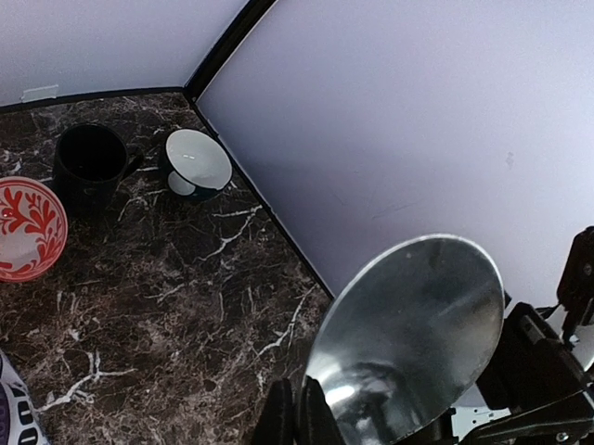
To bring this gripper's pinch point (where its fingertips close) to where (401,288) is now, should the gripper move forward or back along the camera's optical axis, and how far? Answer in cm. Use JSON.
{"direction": "forward", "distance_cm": 2.3}

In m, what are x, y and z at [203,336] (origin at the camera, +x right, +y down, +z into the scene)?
(-0.108, 0.142, 0.376)

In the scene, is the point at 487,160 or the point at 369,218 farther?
the point at 369,218

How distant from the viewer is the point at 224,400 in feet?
1.131

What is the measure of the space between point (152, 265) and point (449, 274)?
0.357 meters

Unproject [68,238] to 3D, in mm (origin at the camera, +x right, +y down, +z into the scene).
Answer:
(-261, 18, 314)

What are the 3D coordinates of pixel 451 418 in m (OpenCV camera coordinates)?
(0.236, 0.284, 0.361)

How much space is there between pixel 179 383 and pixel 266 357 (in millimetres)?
137

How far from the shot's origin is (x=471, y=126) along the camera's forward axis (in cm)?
42.8

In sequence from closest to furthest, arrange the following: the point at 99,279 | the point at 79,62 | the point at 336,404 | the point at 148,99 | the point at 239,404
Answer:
the point at 336,404 → the point at 99,279 → the point at 239,404 → the point at 79,62 → the point at 148,99

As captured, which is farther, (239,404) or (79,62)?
(79,62)

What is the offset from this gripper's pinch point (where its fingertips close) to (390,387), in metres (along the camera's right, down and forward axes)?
(0.043, 0.020, 0.033)

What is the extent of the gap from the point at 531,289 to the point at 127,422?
63.2 cm

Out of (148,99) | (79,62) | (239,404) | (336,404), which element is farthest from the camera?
(148,99)

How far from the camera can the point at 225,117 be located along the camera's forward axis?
2.164 ft

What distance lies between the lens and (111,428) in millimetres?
242

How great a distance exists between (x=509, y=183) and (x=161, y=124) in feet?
1.945

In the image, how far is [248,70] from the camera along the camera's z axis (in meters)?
0.595

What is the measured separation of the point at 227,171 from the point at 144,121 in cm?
18.2

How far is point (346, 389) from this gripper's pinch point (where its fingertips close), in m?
0.039

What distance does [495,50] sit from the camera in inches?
14.47

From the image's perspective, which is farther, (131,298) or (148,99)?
(148,99)

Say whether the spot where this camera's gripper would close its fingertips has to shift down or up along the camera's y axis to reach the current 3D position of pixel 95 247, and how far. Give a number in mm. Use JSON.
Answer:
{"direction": "up", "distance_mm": 25}

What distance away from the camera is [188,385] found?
32.7 centimetres

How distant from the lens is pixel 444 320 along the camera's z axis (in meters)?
0.124

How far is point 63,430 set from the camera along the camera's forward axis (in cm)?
20.8

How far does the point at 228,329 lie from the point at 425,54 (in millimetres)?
509
